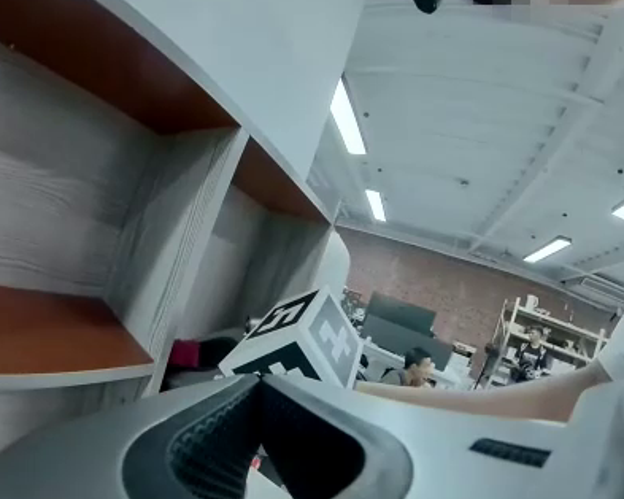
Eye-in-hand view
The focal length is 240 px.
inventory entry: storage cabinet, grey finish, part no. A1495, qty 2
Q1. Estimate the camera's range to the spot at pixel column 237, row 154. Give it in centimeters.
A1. 17.9 centimetres

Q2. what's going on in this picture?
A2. it's a tilted view from a gripper in a workshop-like room, with empty shelves on the left, a patterned cube in front of the jaws, and a couple of people in the background.

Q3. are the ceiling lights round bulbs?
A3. no, the ceiling lights are long, straight strips.

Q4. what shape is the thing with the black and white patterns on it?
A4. it's a cube.

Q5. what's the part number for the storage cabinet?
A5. the part number is A1495.

